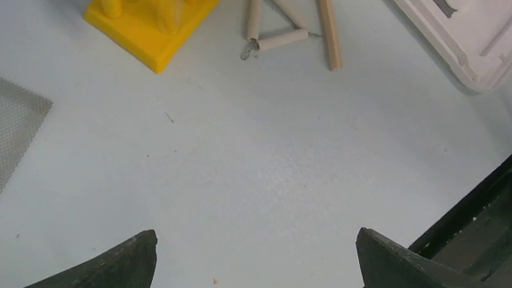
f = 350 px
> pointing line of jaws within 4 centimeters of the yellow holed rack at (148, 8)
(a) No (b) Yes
a
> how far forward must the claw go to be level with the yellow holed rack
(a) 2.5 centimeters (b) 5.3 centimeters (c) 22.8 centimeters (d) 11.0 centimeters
c
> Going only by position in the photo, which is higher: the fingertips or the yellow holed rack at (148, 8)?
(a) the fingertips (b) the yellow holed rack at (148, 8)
b
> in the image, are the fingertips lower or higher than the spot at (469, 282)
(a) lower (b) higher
b
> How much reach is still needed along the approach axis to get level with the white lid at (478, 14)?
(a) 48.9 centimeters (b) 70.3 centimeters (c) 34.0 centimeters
c
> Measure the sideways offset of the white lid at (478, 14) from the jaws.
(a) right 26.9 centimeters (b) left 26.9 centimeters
a
